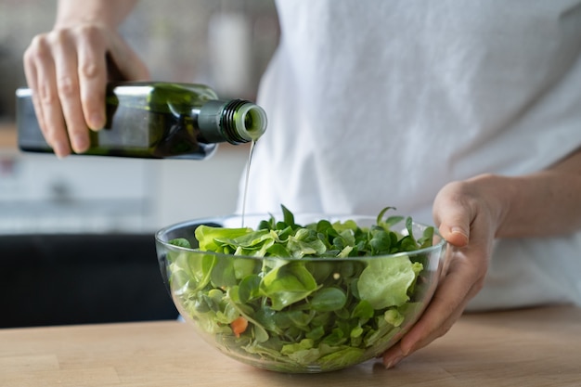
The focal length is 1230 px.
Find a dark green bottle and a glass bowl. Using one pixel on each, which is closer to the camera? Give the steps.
Dark green bottle: pixel (156, 122), depth ≈ 114.8 cm
Glass bowl: pixel (300, 298), depth ≈ 89.9 cm
Compare the depths: 89.9 < 114.8
Closer: glass bowl
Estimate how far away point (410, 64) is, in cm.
125.4
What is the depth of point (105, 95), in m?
1.187
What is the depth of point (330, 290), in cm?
90.5
